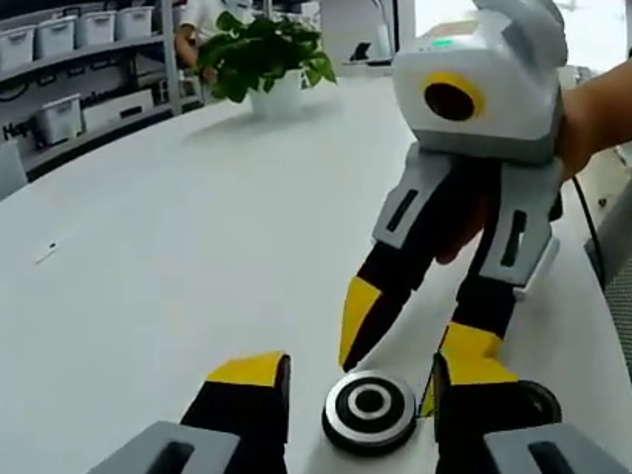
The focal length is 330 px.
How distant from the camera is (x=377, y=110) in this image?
0.795 m

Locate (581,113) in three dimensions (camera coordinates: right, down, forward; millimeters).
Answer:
(168, -78, 147)

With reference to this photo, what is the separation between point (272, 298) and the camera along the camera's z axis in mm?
235

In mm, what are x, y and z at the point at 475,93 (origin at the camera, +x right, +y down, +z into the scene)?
(61, -56, 108)

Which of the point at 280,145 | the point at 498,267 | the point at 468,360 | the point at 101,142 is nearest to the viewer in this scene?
the point at 468,360

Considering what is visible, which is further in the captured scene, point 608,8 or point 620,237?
point 608,8

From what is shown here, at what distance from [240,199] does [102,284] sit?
0.639 ft

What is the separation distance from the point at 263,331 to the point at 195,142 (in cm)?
61.6

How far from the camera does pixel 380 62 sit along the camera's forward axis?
6.018 feet

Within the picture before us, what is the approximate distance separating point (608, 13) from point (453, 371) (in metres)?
6.095

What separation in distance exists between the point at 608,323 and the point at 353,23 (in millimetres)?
5681

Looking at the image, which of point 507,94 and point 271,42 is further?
point 271,42

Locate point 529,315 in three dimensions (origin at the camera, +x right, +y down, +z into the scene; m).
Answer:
(0.138, 0.056, 0.179)

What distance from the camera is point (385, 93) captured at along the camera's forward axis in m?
1.052

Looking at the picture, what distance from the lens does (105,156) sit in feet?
2.496

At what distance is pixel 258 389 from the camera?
3.31 inches

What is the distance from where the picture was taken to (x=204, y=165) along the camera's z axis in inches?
20.95

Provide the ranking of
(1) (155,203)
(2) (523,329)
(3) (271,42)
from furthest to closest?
(3) (271,42)
(1) (155,203)
(2) (523,329)

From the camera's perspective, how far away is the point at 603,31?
2.789m

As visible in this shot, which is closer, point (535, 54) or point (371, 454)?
point (535, 54)

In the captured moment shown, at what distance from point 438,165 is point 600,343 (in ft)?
0.522

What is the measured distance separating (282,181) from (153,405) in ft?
1.055

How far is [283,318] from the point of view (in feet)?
0.710
